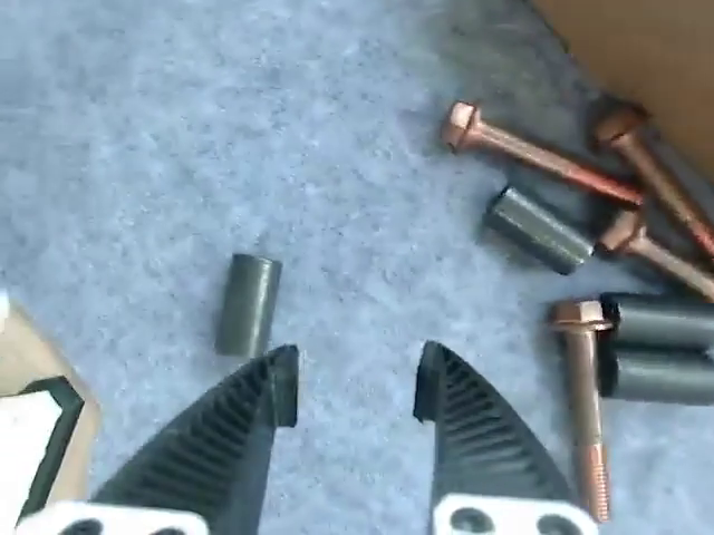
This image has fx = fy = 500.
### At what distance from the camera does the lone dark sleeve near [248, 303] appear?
From where the picture was taken, the lone dark sleeve near [248, 303] is about 177 mm away.

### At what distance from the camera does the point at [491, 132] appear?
From where the picture was taken, the point at [491, 132] is about 176 mm away.

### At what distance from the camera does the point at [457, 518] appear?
From where the picture was taken, the point at [457, 518] is about 75 mm away.

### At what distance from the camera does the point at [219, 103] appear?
From where the picture was taken, the point at [219, 103] is about 192 mm away.

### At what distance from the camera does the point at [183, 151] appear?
From where the picture was taken, the point at [183, 151] is about 191 mm away.

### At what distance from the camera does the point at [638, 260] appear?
From where the picture was taken, the point at [638, 260] is about 180 mm away.

